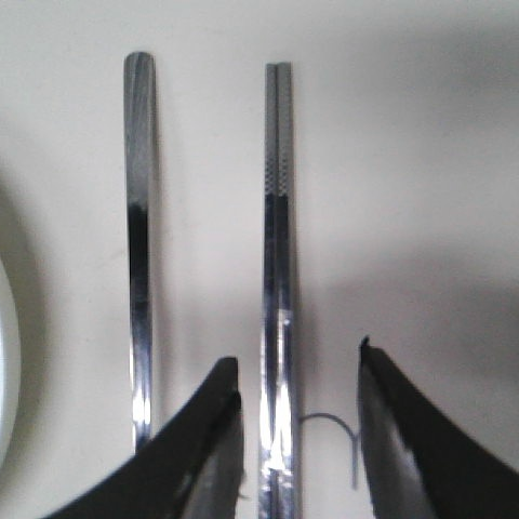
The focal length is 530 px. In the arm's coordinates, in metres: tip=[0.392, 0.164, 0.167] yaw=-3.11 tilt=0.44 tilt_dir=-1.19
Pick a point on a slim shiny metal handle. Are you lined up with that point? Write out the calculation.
Slim shiny metal handle: pixel (138, 67)
Going straight down, the gripper lands at: (329, 358)
Offset right in the image ≈ -0.057 m
Offset up in the image ≈ 0.093 m
Image right, in the arm's axes = (cos(yaw), sin(yaw)) = (cos(-3.11), sin(-3.11)) = (-1.000, -0.032)
Image up, in the arm's axes = (-sin(yaw), cos(yaw)) = (0.032, -1.000)
Move = offset right × image right + offset up × image up = -0.057 × (-1.000, -0.032) + 0.093 × (0.032, -1.000) = (0.060, -0.091) m
Target = tip + move = (0.392, 0.164) + (0.060, -0.091) = (0.452, 0.073) m
Length of the move = √(0.060² + (-0.091)²) = 0.109 m
Lined up (within 0.02 m)? 0.109 ≥ 0.02, so no
